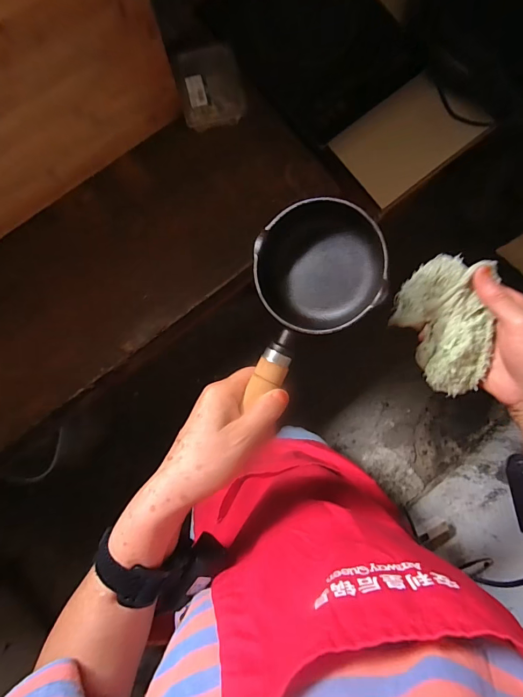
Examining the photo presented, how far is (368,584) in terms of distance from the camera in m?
0.238

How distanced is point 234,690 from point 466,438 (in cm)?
146.9

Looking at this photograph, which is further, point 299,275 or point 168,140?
point 168,140

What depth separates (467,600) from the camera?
220mm

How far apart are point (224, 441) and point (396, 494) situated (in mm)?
1286

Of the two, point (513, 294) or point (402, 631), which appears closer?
point (402, 631)

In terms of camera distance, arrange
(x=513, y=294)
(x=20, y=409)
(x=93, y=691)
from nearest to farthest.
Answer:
(x=93, y=691) < (x=513, y=294) < (x=20, y=409)

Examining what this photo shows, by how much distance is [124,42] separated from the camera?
1.727ft

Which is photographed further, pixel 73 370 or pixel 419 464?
pixel 419 464

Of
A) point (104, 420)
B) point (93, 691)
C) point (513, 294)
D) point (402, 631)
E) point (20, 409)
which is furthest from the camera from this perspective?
point (104, 420)

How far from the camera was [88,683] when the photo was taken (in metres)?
0.281

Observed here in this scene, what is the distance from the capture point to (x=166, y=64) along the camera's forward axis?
1.920 ft

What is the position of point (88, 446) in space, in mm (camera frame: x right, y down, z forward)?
(-584, 330, 1253)

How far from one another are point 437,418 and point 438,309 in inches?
48.04

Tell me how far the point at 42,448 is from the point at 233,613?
1.056 m

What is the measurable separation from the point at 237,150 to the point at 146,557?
642 mm

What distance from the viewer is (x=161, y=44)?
558 millimetres

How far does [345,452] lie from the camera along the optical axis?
4.528 feet

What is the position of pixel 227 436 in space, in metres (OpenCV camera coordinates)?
(-0.026, 0.069, 0.291)

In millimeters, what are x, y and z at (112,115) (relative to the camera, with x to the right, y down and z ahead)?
(-240, -375, 598)

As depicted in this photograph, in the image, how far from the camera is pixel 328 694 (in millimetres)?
201

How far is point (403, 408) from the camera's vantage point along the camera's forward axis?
1405 mm

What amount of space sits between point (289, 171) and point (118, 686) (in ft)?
2.363
